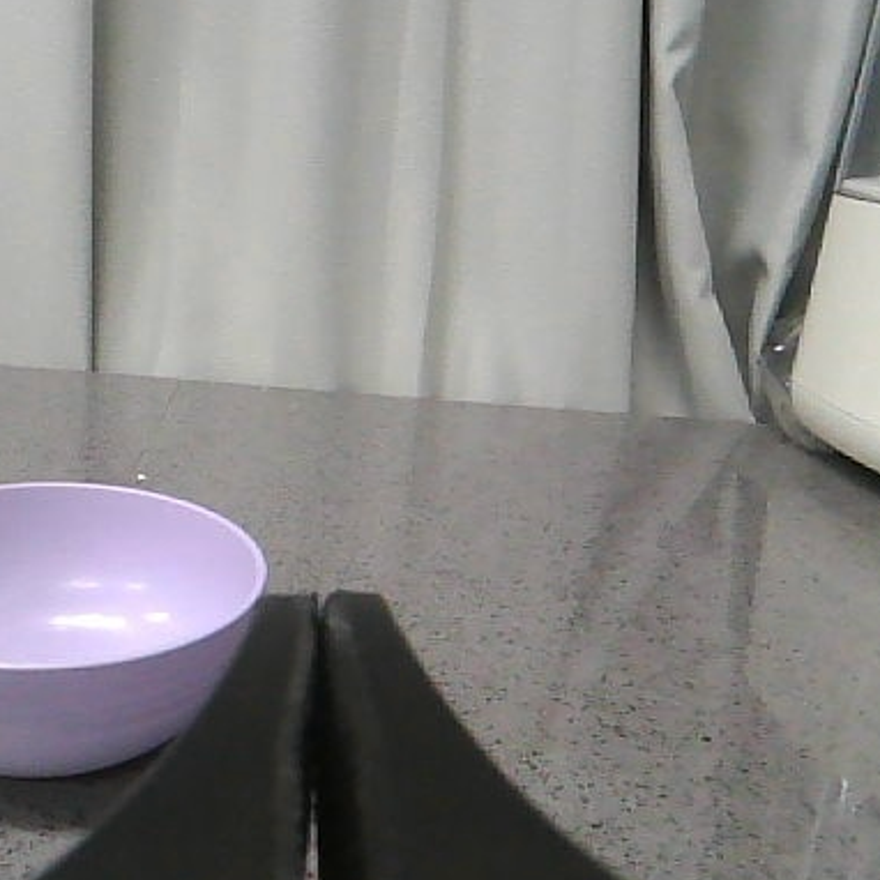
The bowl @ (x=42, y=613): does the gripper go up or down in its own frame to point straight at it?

down

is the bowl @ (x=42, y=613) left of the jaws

yes

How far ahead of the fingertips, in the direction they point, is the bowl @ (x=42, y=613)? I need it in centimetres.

around 25.3cm

